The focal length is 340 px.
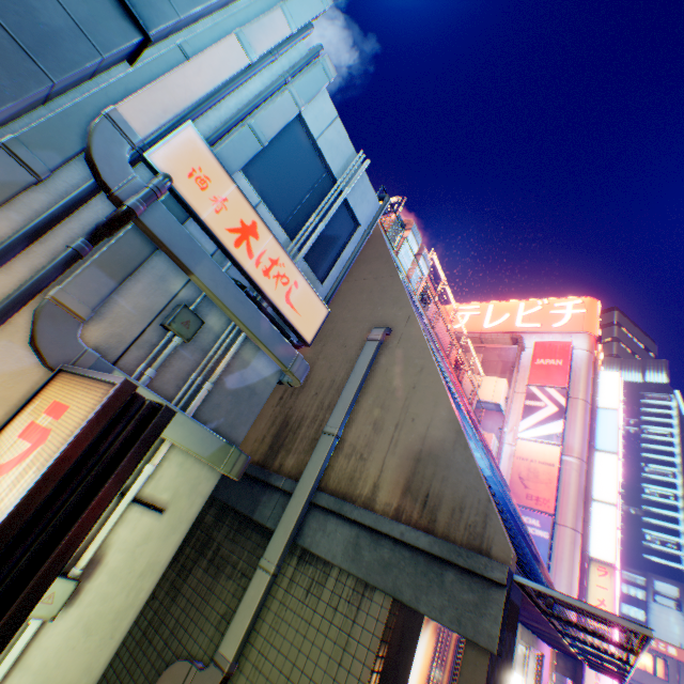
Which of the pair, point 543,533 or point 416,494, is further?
point 543,533

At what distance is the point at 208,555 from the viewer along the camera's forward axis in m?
5.71

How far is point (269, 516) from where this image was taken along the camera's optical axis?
5562 mm

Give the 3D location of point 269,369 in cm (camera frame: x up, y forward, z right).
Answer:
(-38, 478, -101)

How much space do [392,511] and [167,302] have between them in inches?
153

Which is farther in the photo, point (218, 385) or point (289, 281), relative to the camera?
point (289, 281)

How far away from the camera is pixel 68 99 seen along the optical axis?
9.87 feet

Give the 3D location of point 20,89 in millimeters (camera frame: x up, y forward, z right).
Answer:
(1796, 2430, -2282)

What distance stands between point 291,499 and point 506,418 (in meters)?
23.2

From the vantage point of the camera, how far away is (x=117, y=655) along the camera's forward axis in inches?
210

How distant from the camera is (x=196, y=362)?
155 inches

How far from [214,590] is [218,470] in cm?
251

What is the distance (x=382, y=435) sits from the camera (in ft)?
18.2

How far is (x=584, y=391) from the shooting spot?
2520 centimetres

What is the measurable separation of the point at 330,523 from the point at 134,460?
374cm

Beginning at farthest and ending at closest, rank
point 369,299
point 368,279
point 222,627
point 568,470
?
point 568,470 > point 368,279 > point 369,299 > point 222,627

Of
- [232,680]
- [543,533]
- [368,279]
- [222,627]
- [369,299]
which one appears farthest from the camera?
[543,533]

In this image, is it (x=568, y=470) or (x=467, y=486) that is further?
(x=568, y=470)

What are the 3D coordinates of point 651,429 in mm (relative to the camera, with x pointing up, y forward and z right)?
(-16778, 65875, 59596)

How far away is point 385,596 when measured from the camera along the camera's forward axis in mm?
4078

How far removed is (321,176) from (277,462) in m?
5.03

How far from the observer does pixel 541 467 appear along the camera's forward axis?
2244 centimetres

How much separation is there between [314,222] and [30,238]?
3495mm
